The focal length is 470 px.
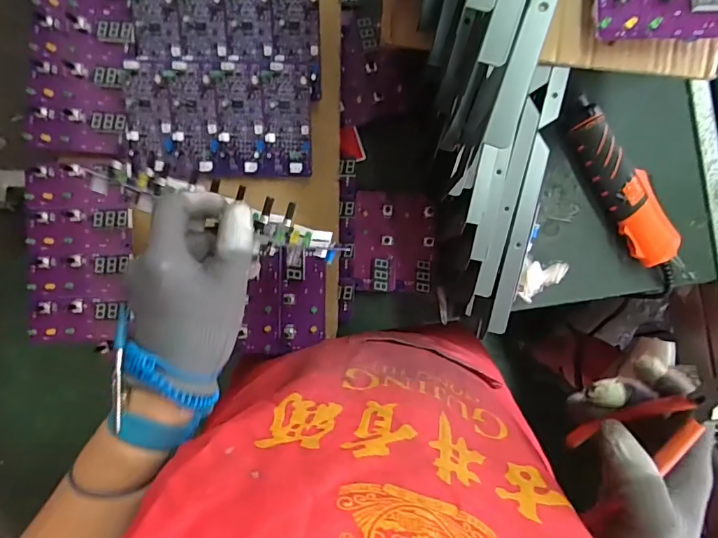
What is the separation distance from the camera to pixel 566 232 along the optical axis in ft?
1.810

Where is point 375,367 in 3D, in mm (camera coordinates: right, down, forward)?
(13, 77, 373)

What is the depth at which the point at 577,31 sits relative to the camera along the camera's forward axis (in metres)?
0.397

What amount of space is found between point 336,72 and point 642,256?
1.265 feet

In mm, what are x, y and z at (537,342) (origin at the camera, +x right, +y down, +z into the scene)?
(444, 184, 1171)

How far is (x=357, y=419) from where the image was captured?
298 mm

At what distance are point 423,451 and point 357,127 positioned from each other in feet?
1.290

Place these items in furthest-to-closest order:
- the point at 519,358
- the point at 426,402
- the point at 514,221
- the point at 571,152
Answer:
the point at 519,358, the point at 571,152, the point at 514,221, the point at 426,402

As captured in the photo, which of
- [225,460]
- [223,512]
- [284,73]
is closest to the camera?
[223,512]

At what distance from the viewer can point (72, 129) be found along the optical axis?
1.669ft

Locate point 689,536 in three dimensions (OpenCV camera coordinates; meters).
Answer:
(0.188, 0.152, 0.266)

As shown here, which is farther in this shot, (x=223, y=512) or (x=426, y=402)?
(x=426, y=402)

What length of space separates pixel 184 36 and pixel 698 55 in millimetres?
477

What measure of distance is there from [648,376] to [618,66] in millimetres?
261

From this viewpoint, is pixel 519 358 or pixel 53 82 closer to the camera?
pixel 53 82

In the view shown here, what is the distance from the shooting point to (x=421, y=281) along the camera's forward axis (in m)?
0.531

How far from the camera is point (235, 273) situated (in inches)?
11.86

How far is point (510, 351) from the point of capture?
4.045 ft

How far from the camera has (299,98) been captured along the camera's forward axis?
0.476 m

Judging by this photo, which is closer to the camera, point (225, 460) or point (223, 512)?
point (223, 512)

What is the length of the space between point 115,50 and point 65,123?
0.093 metres

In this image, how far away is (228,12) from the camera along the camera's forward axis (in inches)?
18.78

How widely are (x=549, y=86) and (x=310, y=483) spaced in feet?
1.195
